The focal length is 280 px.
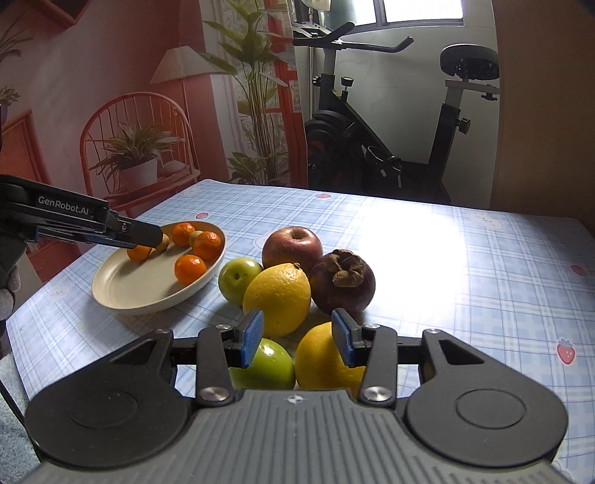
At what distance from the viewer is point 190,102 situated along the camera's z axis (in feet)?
2.723

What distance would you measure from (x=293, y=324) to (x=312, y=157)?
1181mm

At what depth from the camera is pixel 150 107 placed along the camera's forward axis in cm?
75.2

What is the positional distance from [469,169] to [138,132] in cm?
130.6

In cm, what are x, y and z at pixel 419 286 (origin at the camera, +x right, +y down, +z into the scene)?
(12.8, 4.1, 26.5)

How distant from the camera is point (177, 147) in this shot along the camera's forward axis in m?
0.870

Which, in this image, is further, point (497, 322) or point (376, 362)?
point (497, 322)

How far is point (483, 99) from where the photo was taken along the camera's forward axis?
2.655ft

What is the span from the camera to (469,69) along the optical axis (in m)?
0.564

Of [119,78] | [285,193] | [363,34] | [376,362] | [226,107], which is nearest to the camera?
[376,362]

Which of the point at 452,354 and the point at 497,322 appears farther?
the point at 497,322

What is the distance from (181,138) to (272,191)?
21.71 inches

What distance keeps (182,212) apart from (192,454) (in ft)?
1.731

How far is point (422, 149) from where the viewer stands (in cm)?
114.8

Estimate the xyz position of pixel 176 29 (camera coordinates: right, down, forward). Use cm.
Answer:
(-40.9, -74.1, 67.2)

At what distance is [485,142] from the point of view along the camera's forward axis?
90.1 cm

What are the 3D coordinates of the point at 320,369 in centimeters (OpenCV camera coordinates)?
(1.5, 7.3, 15.5)

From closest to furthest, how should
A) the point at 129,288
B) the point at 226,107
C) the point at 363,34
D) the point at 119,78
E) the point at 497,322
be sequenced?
the point at 497,322, the point at 129,288, the point at 119,78, the point at 226,107, the point at 363,34

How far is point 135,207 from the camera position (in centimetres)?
85.2

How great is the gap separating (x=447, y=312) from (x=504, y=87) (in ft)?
1.482

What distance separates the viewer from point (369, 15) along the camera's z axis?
3.539 ft

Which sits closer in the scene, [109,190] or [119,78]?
[119,78]

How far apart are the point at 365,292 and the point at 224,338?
15.3cm
